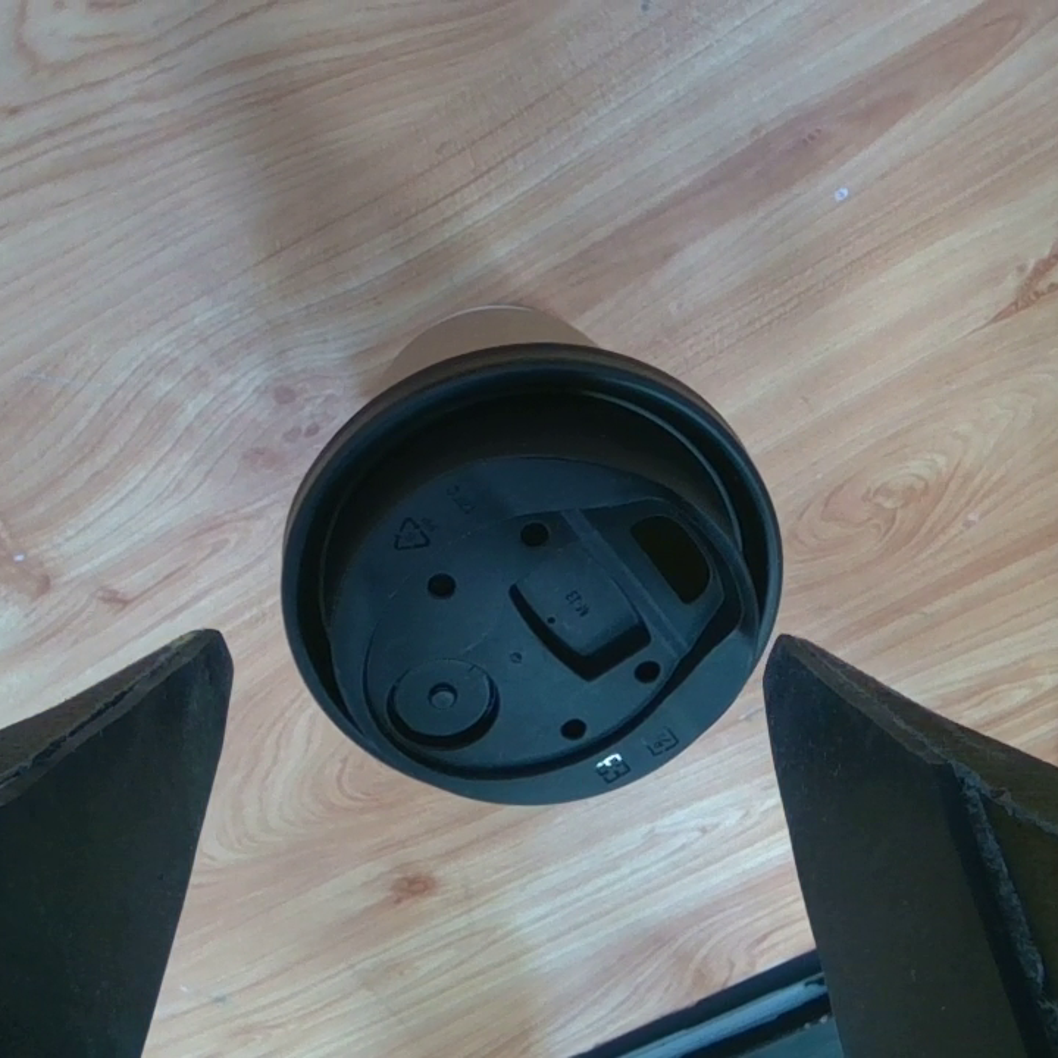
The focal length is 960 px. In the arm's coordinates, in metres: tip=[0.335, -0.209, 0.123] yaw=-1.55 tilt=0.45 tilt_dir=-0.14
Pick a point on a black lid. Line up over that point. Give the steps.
Black lid: at (531, 584)
Going straight down, the gripper lands at: (492, 625)
Offset right in the image ≈ 0.006 m
Offset up in the image ≈ 0.008 m
Image right, in the arm's axes = (cos(yaw), sin(yaw)) = (cos(-1.55), sin(-1.55)) = (0.021, -1.000)
Image up, in the arm's axes = (-sin(yaw), cos(yaw)) = (1.000, 0.021)
Move = offset right × image right + offset up × image up = 0.006 × (0.021, -1.000) + 0.008 × (1.000, 0.021) = (0.008, -0.006) m
Goal = tip + move = (0.335, -0.209) + (0.008, -0.006) = (0.343, -0.215) m
Distance to move = √(0.008² + (-0.006)²) = 0.010 m
Lined up already (within 0.02 m)? 0.010 < 0.02, so yes
